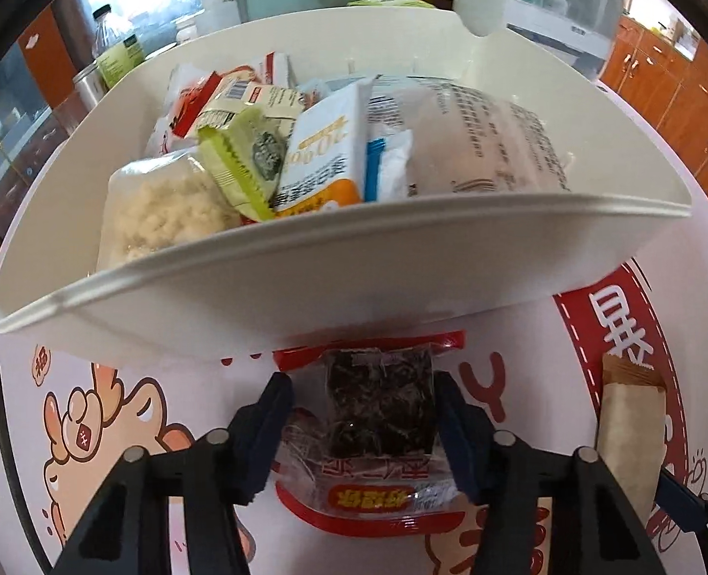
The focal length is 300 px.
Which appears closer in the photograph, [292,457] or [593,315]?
[292,457]

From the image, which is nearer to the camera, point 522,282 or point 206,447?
point 206,447

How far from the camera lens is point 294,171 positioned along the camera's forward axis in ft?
0.399

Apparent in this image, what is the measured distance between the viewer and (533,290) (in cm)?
11.9

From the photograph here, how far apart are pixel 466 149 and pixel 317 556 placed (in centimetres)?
17.7

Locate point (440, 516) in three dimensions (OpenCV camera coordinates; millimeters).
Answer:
(34, 91, 91)

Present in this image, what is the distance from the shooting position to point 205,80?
0.547ft

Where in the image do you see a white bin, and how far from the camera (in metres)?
(358, 276), 0.074 metres

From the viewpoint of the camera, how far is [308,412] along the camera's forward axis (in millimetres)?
116

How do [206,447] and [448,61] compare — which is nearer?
[206,447]

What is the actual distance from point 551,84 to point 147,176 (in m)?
0.240

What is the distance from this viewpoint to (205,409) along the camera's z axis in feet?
0.383

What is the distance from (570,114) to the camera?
13.0cm

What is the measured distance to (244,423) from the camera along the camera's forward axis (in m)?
0.081

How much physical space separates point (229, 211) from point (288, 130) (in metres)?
0.068

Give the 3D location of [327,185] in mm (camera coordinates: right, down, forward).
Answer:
(-10, -37, 104)

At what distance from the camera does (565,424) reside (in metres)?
0.106

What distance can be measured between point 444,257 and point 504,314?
82 millimetres
